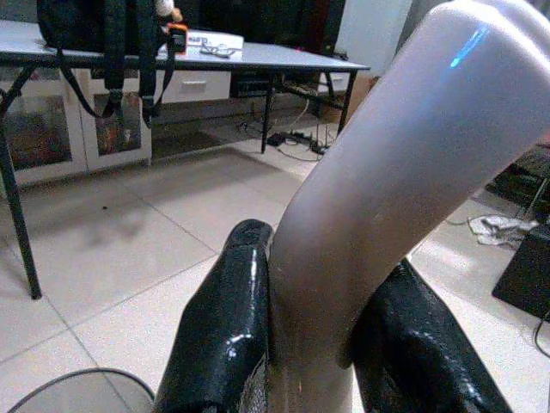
- I'm checking: the point at (360, 323) further than 3.5 centimetres from the camera? Write 1 for yes and 0 for no.
- 1
- Estimate the distance from the camera to the point at (67, 389).
- 57.6 centimetres
- i need the depth for the point at (145, 290)
- 106.5 centimetres
